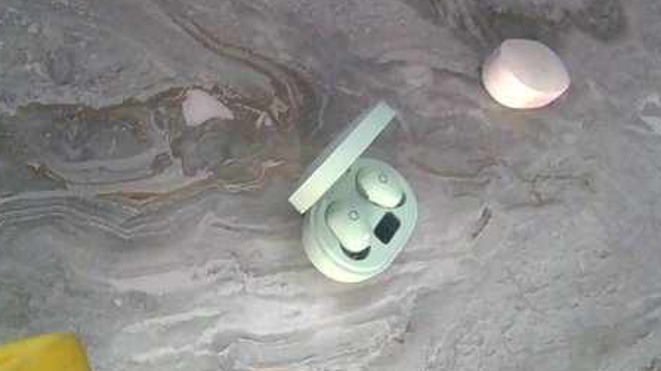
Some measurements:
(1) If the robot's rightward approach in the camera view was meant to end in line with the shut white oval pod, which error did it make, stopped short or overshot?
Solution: stopped short
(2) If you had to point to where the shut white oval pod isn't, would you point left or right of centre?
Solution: left
